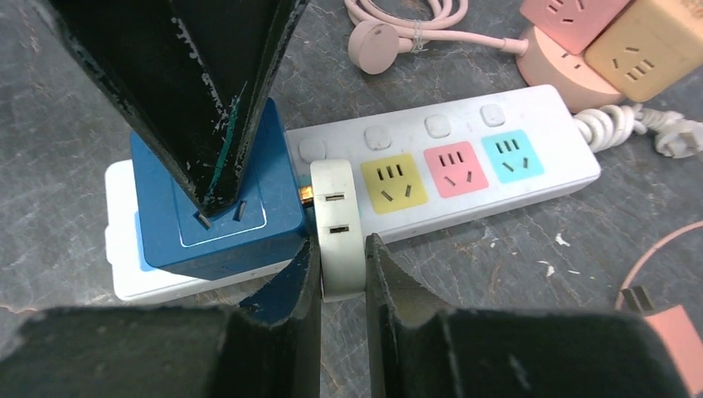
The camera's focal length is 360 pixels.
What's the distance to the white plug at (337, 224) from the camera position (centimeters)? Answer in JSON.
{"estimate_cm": 13.2}

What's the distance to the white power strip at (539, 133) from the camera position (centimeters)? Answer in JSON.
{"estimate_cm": 24.1}

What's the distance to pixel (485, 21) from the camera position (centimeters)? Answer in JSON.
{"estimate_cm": 31.7}

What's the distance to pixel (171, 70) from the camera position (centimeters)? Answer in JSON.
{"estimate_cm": 9.4}

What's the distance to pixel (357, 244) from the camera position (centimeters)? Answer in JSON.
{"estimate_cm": 13.1}

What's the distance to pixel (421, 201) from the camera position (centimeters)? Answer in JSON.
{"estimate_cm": 20.9}

